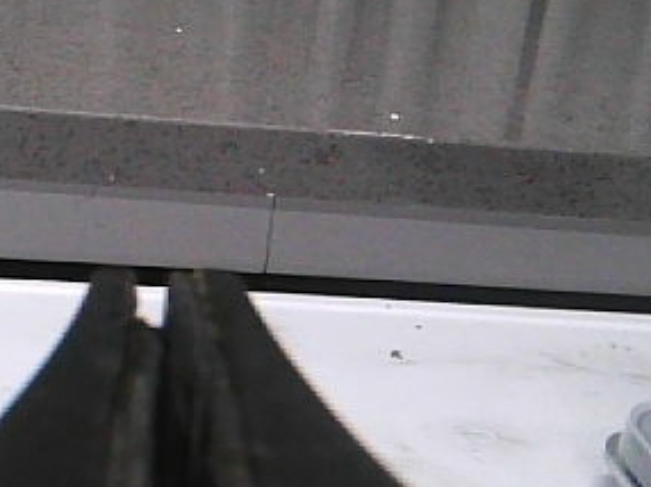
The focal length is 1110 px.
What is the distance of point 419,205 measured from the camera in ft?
2.032

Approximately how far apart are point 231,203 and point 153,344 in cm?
49.0

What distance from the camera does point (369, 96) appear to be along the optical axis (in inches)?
25.91

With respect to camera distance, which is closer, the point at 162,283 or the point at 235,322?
the point at 235,322

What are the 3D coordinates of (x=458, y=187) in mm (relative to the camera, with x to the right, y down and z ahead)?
(71, -30, 614)

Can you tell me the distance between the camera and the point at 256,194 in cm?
59.5

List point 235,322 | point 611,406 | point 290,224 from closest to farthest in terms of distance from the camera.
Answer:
1. point 235,322
2. point 611,406
3. point 290,224

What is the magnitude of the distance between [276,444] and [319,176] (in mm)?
513

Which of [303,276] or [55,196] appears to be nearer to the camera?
[55,196]

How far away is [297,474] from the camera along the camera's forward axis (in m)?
0.082

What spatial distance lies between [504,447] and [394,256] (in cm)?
14.3

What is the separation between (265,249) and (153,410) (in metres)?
0.517

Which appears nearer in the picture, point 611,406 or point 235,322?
point 235,322

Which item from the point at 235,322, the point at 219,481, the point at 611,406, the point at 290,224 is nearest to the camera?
the point at 219,481

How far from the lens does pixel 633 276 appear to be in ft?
2.191

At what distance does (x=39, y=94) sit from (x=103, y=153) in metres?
0.050

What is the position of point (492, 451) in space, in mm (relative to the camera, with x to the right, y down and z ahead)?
(71, 89, 517)

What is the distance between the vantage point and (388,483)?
8.3 centimetres

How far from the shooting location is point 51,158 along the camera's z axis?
56.4cm

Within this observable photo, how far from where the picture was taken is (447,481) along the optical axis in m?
0.492

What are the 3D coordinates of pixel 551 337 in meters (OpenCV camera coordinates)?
(0.118, 0.048, 0.627)

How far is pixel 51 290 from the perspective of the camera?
1.920 ft

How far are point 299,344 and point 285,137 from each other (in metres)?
0.105
